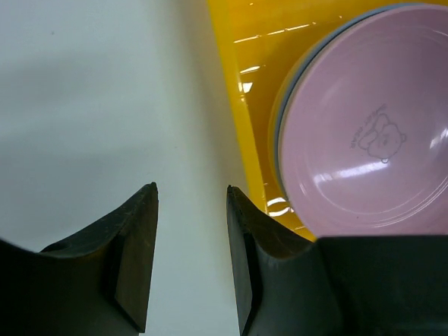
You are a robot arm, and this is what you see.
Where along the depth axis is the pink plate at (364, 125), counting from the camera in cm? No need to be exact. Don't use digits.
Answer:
twenty-three centimetres
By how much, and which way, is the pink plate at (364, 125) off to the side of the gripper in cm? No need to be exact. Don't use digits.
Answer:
thirteen centimetres to the right
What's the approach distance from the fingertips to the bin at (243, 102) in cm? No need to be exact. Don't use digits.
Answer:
nine centimetres
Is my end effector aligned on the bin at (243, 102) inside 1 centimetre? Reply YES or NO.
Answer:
NO
